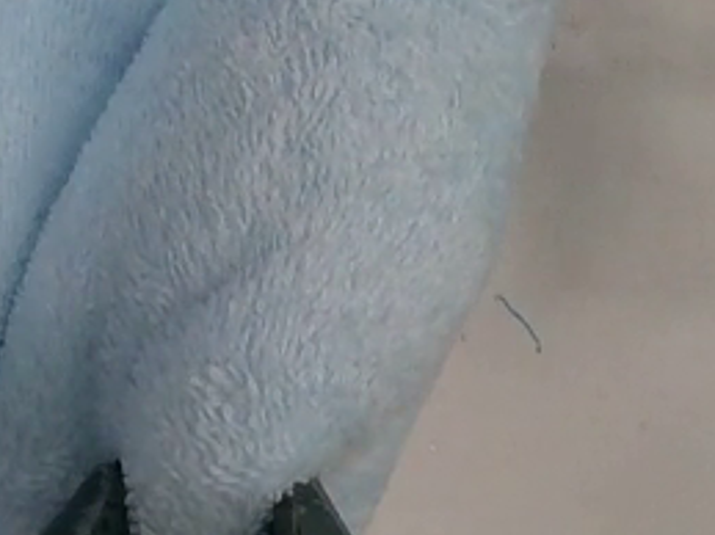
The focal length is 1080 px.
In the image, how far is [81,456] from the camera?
135 mm

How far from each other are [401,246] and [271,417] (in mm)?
28

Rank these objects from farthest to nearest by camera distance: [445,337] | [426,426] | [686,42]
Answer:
[686,42] > [426,426] > [445,337]

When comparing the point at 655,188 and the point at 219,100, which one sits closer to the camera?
the point at 219,100

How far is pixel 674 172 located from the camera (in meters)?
0.354

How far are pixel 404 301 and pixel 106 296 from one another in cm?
3.8

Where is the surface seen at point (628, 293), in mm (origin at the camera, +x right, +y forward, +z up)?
(77, 325, -8)

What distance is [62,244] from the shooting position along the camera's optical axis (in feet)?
0.467

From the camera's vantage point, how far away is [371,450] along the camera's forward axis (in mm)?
140

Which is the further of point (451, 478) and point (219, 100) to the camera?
point (451, 478)

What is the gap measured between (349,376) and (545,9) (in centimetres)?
6.3

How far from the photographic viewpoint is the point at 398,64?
142mm

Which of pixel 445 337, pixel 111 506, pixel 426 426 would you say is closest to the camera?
pixel 111 506

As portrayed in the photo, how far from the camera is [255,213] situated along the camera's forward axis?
13.4 centimetres

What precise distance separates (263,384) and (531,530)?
0.170 m

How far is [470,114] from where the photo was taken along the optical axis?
14.6 cm

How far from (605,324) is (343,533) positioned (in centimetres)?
21.1

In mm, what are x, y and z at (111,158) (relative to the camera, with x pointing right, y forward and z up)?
(-34, 143, 14)

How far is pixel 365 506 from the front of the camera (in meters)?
0.144

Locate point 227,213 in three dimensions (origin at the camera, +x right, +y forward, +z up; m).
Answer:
(-0.017, 0.134, 0.006)

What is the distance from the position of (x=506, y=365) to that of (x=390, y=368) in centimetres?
14.1

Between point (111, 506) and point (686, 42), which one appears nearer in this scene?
point (111, 506)

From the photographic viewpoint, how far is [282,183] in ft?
0.442
